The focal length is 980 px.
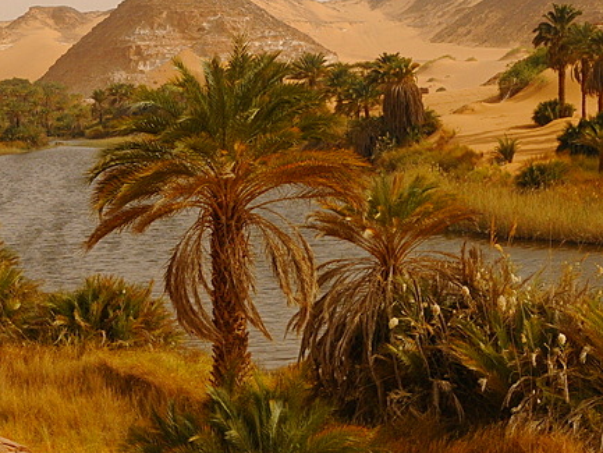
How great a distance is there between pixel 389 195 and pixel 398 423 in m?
3.30

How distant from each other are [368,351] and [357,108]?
44118 millimetres

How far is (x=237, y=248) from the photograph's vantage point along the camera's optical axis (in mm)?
14368

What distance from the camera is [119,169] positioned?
1441cm

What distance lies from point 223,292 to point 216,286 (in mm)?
236

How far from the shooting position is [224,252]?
14.3 meters

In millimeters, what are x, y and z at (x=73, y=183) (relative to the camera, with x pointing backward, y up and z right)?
(-53573, 2376, -12584)

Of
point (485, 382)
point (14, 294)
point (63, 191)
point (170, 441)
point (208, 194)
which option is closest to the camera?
point (170, 441)

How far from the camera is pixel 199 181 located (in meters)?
13.9

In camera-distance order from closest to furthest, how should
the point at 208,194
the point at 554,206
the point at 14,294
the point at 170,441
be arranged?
the point at 170,441, the point at 208,194, the point at 14,294, the point at 554,206

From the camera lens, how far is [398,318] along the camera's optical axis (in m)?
13.5

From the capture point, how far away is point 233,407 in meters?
9.37

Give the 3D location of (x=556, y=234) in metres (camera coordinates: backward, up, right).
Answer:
(-32.80, -0.31, 8.26)

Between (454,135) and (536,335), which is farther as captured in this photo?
(454,135)

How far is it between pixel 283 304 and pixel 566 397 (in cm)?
1306

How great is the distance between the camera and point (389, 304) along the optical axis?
543 inches

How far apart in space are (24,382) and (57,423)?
2.32 m

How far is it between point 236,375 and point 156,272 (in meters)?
16.2

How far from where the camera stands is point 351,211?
571 inches

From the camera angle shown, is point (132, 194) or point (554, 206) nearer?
point (132, 194)

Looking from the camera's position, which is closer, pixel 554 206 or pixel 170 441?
pixel 170 441

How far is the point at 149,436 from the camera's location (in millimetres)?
9492

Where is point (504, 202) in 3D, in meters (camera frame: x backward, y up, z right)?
(-35.04, 0.79, 7.05)
